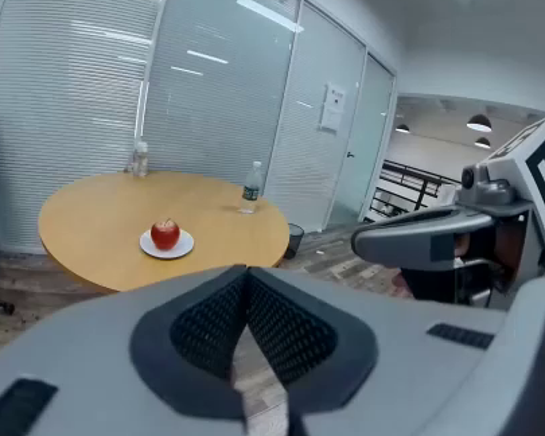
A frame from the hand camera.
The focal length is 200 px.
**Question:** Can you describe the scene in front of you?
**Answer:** I see a round wooden table with a red apple on a white plate and clear plastic bottles near its far side. Behind it are glass partitions with blinds and a door, and the floor looks like wood planks. Part of some grey and black robotic equipment is visible on the right.

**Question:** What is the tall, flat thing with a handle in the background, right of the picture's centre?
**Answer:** A glass door.

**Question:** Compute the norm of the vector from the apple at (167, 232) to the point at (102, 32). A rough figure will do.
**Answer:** about 127 cm

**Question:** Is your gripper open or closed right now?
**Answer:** It looks closed.

